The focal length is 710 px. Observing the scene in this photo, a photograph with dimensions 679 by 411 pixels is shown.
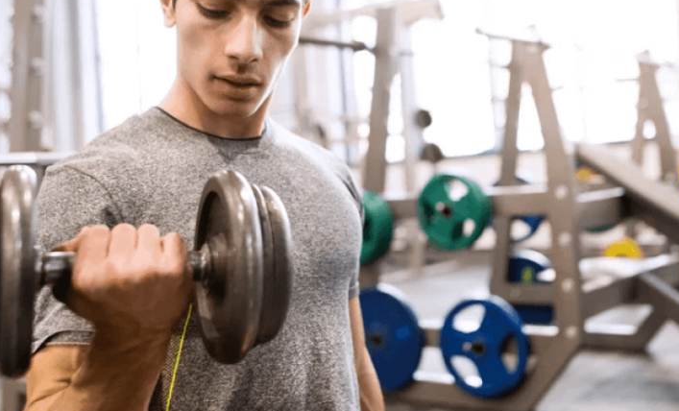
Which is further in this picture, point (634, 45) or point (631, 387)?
point (634, 45)

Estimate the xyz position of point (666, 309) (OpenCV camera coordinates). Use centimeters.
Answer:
(101, 32, 217)

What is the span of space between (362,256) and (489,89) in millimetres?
3324

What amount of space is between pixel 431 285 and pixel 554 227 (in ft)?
8.38

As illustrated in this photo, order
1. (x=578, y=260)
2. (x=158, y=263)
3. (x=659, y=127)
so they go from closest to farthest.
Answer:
(x=158, y=263)
(x=578, y=260)
(x=659, y=127)

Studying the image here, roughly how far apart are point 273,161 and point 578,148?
4.85 ft

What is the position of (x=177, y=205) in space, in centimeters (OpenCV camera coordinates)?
(-16, 0, 72)

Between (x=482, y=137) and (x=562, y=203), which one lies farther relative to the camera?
(x=482, y=137)

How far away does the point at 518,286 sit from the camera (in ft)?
7.58

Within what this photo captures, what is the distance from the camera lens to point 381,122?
2259 mm

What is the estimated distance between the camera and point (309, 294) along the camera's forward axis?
30.2 inches

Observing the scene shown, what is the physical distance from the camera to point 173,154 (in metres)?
0.75

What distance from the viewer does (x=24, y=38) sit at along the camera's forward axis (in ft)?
8.44

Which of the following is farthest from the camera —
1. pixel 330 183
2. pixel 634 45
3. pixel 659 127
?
pixel 634 45

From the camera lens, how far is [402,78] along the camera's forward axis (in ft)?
10.3

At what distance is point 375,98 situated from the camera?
89.6 inches

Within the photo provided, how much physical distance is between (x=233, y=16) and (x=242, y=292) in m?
0.35

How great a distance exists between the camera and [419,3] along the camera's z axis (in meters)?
3.29

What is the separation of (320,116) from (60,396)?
4535 millimetres

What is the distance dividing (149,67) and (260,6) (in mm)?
7426

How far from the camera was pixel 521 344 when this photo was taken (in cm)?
190

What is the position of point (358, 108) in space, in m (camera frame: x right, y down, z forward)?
(0.18, -0.89, 6.46)

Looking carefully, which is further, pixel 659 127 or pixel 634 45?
pixel 634 45
